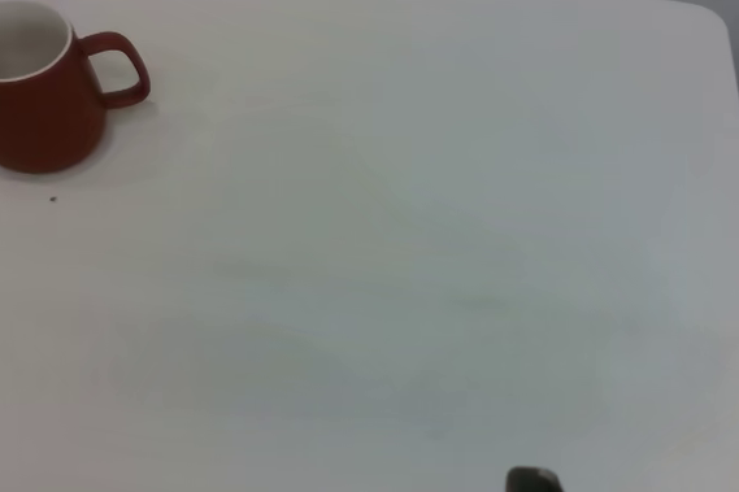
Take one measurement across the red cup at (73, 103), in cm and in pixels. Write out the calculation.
Physical size ~ 9.1 cm
Endpoints: (73, 27), (73, 165)
Apparent size = 165 - 27 = 138 px
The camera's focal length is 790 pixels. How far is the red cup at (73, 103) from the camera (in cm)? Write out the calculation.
Depth = focal length * physical size / apparent size = 790 * 9.1 / 138 = 52.1 cm
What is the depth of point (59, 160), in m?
0.535
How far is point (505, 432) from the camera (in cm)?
48.6
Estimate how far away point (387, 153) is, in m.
0.586
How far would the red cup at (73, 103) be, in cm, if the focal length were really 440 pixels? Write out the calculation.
Depth = focal length * physical size / apparent size = 440 * 9.1 / 138 = 29.0 cm
